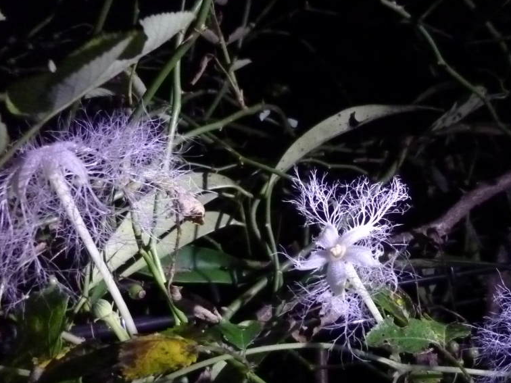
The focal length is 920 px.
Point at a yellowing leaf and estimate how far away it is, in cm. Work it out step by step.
Pixel: (155, 355)
Edge pixels: (119, 361), (196, 349)
Span in the image = sqrt((196 - 119)**2 + (361 - 349)**2) = 78 px
True span ~ 2.6 cm
Depth = focal length * true span / span in the image = 920 * 2.6 / 78 = 30.7 cm
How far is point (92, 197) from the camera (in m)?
0.360
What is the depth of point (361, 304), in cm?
37.7
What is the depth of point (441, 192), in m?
0.467
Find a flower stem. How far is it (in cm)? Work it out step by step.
Pixel: (90, 245)
Edge pixels: (51, 169), (136, 334)
Span in the image = sqrt((136 - 51)**2 + (334 - 169)**2) = 186 px
True span ~ 6.8 cm
Depth = focal length * true span / span in the image = 920 * 6.8 / 186 = 33.6 cm
